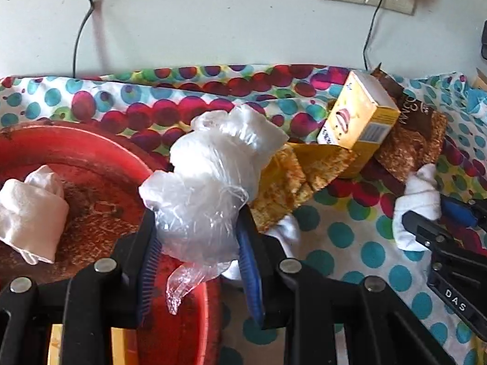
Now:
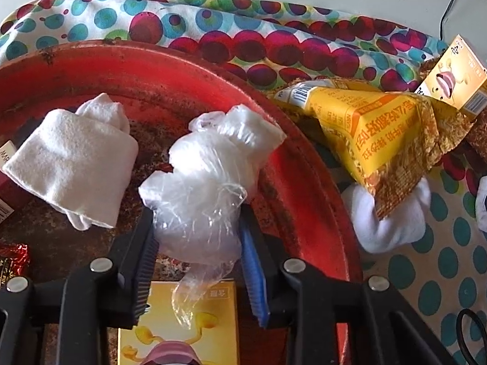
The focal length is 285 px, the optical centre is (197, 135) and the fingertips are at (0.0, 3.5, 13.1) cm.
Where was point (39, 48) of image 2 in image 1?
[2, 125]
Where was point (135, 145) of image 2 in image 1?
[65, 204]
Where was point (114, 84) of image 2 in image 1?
[58, 155]
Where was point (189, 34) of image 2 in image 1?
[116, 108]
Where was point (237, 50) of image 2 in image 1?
[156, 117]
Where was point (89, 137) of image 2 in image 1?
[31, 198]
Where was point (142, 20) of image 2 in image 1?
[79, 98]
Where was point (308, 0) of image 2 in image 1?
[223, 60]
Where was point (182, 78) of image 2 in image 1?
[102, 149]
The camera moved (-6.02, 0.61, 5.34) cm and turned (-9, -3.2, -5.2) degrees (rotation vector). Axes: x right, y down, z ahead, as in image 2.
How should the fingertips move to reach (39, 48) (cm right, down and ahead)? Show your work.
In image 1: (2, 125)
Lens distortion: too large to triangulate
Depth ≈ 24.3 cm
Right of the camera ≈ -15.8 cm
Down from the camera ≈ -8.7 cm
Offset = (right, down, depth) - fingertips = (-15.8, -8.7, 24.3) - (0.0, 3.5, 13.1) = (-15.8, -12.2, 11.2) cm
Between the fingers? no
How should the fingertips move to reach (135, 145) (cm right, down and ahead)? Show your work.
In image 1: (65, 204)
Lens distortion: too large to triangulate
Depth ≈ 15.6 cm
Right of the camera = (x - centre x) * depth / focal length = (135 - 197) * 15.6 / 285 = -3.4 cm
Down from the camera = (y - centre y) * depth / focal length = (145 - 135) * 15.6 / 285 = 0.5 cm
Offset = (right, down, depth) - fingertips = (-3.4, 0.5, 15.6) - (0.0, 3.5, 13.1) = (-3.4, -3.0, 2.5) cm
Between the fingers? no
